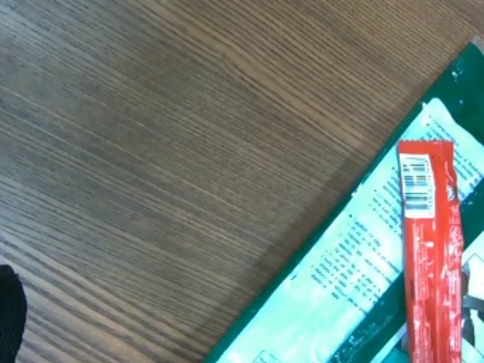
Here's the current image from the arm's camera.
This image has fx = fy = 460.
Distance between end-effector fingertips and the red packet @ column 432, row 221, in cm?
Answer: I'd put it at 16 cm.
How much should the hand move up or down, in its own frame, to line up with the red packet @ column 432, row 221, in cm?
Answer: You'd move 7 cm down.
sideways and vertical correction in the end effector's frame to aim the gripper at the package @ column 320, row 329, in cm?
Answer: Go 3 cm right and 12 cm down.
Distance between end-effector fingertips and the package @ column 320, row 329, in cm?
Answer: I'd put it at 16 cm.
